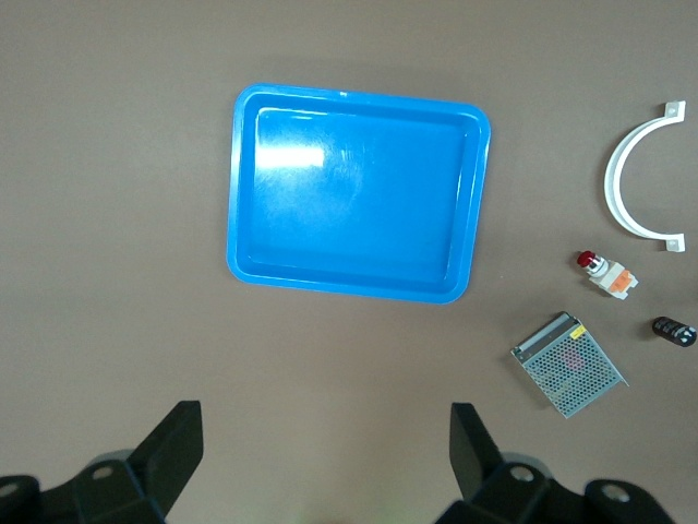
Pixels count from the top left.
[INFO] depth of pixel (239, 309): 0.624 meters
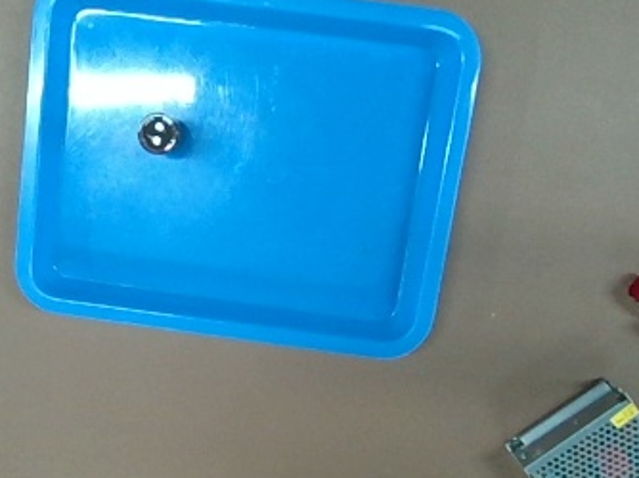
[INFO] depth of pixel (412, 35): 0.580 meters
